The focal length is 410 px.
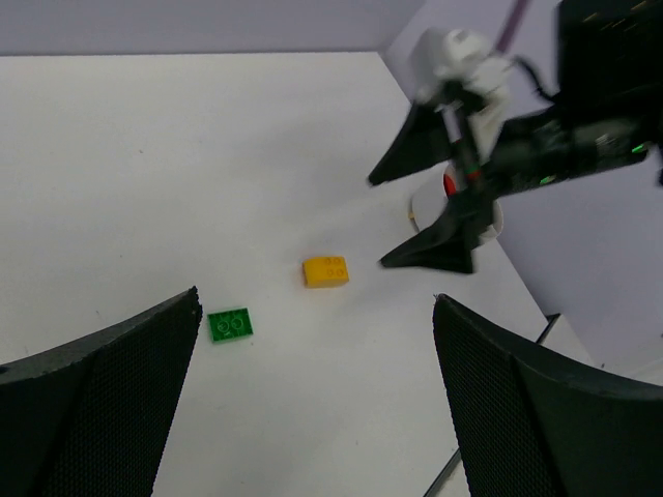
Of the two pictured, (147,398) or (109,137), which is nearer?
(147,398)

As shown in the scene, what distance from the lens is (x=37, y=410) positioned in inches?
2.68

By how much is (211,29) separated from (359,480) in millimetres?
638

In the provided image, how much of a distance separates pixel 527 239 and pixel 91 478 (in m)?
0.91

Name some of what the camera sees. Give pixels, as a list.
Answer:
- cup [496,230]

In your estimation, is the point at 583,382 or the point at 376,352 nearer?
the point at 583,382

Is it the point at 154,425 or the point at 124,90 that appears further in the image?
the point at 124,90

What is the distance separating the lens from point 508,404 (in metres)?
0.09

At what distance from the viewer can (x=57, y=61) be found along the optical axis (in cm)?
47.8

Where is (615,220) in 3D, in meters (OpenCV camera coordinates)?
(0.527, -0.057, 0.739)

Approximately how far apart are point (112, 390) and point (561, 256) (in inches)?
35.54

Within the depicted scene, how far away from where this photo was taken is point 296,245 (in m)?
0.56

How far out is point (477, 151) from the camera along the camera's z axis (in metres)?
0.27

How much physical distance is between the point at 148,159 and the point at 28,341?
0.24 meters

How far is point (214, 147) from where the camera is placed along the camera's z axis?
0.55 meters

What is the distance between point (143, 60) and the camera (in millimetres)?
546

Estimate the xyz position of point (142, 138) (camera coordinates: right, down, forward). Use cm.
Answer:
(-23.2, -14.0, 49.8)

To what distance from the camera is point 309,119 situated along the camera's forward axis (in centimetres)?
68.2
